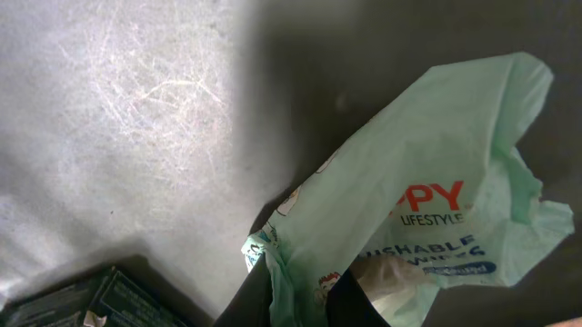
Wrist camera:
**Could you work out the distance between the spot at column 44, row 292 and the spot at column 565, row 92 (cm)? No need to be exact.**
~19 centimeters

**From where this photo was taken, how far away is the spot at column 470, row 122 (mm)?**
Maybe 67 millimeters.

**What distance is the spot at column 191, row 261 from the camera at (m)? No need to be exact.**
Roughly 0.11 meters from the viewpoint.

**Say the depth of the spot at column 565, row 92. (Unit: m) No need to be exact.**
Its depth is about 0.08 meters.

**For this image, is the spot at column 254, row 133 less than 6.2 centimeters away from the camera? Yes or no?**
No

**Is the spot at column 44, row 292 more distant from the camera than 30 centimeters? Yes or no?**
No

